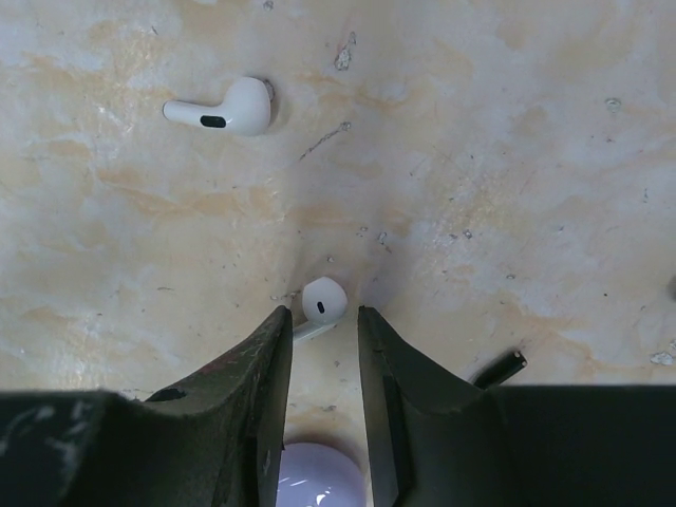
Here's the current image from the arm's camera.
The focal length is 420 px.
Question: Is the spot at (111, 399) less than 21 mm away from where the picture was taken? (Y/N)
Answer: N

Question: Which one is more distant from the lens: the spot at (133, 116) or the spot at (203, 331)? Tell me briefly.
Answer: The spot at (203, 331) is the farther one.

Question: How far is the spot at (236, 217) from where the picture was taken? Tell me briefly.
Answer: Its depth is about 140 mm.

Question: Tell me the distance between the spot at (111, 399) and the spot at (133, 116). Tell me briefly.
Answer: They're about 120 mm apart.

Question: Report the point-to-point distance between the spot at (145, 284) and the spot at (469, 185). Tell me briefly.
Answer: The distance is about 120 mm.

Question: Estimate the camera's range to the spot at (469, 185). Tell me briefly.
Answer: Estimated at 131 mm.

